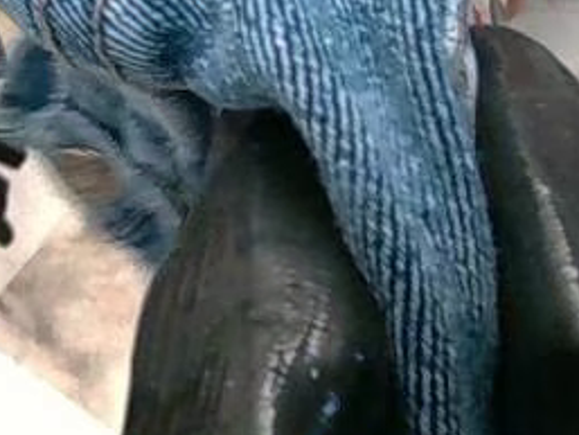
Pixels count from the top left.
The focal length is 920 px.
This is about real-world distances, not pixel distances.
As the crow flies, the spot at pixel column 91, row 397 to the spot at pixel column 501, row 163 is 871 mm.
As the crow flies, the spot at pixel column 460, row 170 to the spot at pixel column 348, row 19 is 15 mm.
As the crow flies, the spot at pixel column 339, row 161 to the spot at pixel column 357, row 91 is 6 mm.
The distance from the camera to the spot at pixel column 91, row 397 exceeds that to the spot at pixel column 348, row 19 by 827 mm.
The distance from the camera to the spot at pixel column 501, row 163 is 68 mm.
